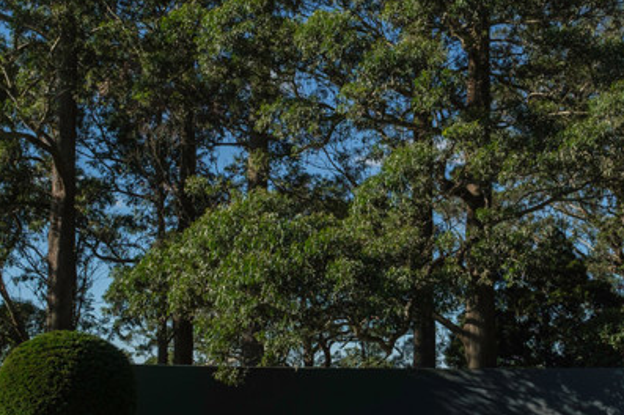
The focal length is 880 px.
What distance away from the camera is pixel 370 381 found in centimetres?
1595

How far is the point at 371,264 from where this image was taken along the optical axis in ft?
44.6

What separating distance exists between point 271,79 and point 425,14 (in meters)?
3.55

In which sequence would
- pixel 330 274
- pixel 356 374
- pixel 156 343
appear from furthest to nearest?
pixel 156 343, pixel 356 374, pixel 330 274

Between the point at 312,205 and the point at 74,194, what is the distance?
451 cm

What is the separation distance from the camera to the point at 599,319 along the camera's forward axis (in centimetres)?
1668

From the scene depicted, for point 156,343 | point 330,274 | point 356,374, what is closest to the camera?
point 330,274

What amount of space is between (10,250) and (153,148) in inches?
154

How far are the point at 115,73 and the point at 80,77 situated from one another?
0.64m

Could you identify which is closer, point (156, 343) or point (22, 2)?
point (22, 2)

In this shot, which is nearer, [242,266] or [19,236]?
[242,266]

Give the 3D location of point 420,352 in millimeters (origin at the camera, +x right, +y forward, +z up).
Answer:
(2173, 17307, -2870)

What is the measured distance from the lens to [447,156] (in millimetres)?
14025

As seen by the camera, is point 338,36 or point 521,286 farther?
point 521,286

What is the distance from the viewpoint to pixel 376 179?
13.6 metres

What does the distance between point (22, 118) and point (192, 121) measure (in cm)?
384

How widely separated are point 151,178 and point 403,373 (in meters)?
7.97

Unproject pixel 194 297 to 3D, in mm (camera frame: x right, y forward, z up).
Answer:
(-1824, 14470, -1438)

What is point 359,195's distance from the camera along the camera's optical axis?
44.9 feet

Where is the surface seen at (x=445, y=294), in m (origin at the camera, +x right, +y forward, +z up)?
(2.33, 15.04, -1.50)

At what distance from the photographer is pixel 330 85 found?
1644 cm

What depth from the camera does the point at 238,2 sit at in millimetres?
15177

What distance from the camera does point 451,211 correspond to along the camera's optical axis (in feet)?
49.5
